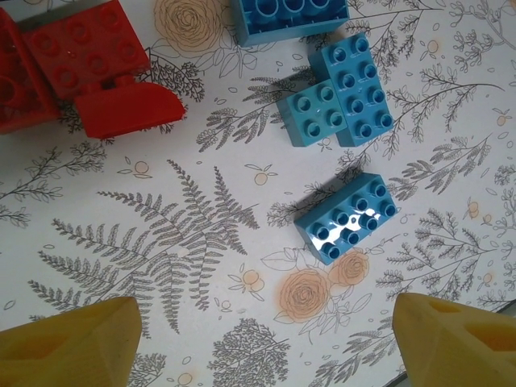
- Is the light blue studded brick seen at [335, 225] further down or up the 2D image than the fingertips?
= up
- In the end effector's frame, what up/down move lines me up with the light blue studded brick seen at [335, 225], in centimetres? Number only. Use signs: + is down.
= 3.5
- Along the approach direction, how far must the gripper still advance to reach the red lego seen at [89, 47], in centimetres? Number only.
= 9.8
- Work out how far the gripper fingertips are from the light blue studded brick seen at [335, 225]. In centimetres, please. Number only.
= 12.0
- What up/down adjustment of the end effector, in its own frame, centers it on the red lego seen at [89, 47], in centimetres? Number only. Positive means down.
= -7.0
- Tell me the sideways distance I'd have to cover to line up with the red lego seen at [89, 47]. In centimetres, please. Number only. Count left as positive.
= 8.6
